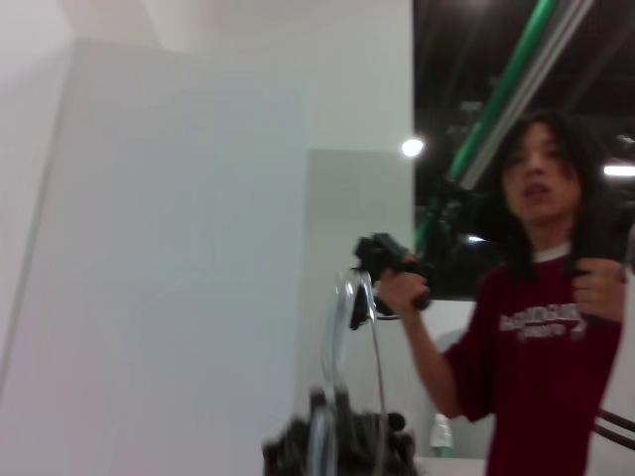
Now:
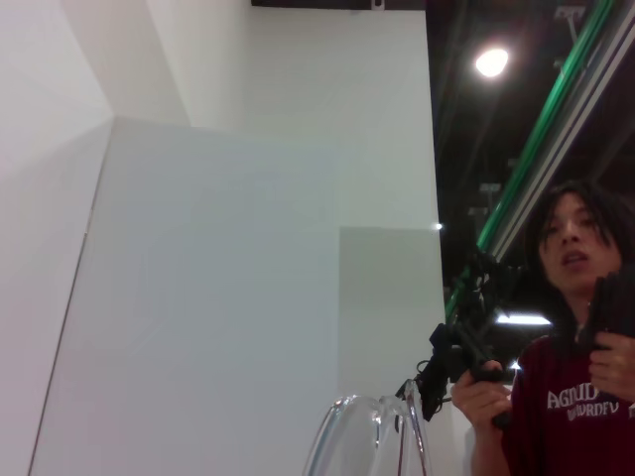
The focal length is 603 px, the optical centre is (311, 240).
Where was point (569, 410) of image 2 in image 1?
[519, 331]
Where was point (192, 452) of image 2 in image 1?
[160, 373]
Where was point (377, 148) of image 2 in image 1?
[354, 67]
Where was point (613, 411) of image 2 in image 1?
[559, 332]
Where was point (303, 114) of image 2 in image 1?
[278, 29]
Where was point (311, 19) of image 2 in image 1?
out of view
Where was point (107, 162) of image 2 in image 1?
[68, 85]
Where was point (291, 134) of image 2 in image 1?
[265, 50]
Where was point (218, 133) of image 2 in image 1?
[183, 56]
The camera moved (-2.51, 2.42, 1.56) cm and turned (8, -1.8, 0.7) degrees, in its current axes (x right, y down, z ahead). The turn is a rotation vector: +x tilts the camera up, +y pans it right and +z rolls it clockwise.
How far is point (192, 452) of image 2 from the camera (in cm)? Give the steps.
In image 1: (160, 373)
Lens distortion: small
With the camera's turn undone = (160, 373) rotated by (-8, 1.8, -0.7) degrees = (176, 465)
Disparity in x = 176 - 192 = -16 px
Pixels from centre = 176 - 311 = -135 px
Depth = (focal length * move right - pixels from centre * move ahead) / disparity = (603 * (-2.51) - (-135) * 1.56) / (-16) = (-1513.53 - (-210.6)) / (-16) = -1302.93 / (-16) = 81.4 cm
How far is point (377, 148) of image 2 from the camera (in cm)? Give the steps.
In image 1: (354, 67)
Lens distortion: small
With the camera's turn undone = (354, 67) rotated by (-8, 1.8, -0.7) degrees = (370, 154)
Disparity in x = 370 - 377 = -7 px, too small to triangulate
Depth by eye: about 223.8 cm
